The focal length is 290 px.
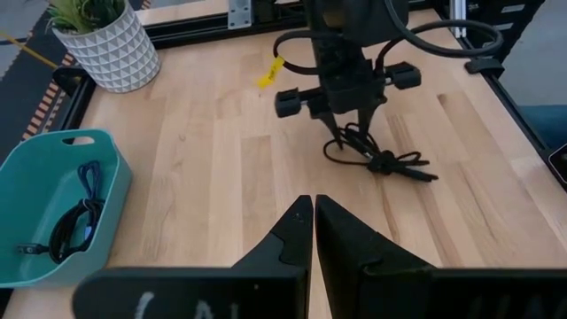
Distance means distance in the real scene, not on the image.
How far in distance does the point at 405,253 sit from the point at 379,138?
393mm

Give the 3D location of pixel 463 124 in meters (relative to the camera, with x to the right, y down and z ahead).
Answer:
(0.271, -0.058, 0.434)

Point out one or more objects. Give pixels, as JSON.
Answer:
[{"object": "bluish-grey cable", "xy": [75, 217]}]

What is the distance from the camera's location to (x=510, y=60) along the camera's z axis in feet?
5.554

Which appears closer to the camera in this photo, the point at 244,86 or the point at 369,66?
the point at 369,66

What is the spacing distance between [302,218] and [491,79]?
0.547 m

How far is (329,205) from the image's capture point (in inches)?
3.75

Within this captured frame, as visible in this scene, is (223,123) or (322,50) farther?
(223,123)

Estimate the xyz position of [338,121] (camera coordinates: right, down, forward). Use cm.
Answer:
(8.5, -6.5, 46.1)

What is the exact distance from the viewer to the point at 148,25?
648mm

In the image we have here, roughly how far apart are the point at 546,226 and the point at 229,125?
0.451 meters

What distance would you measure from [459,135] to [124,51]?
0.566m

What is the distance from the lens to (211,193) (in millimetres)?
411

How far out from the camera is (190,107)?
0.514 m

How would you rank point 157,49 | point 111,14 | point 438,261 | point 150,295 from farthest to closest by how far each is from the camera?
1. point 157,49
2. point 111,14
3. point 438,261
4. point 150,295

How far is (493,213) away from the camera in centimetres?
35.3

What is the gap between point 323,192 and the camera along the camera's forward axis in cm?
39.3

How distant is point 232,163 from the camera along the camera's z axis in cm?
43.7
